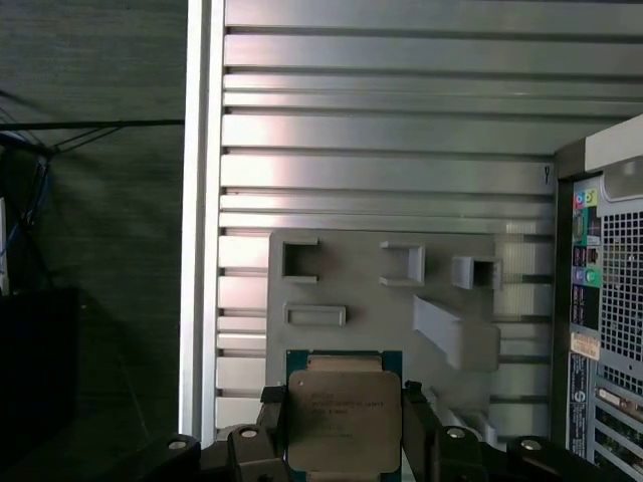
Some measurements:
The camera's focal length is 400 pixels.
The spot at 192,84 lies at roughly 0.39 meters from the camera.
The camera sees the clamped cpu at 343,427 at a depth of 0.15 meters.
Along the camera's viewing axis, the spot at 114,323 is 1.24 meters out.
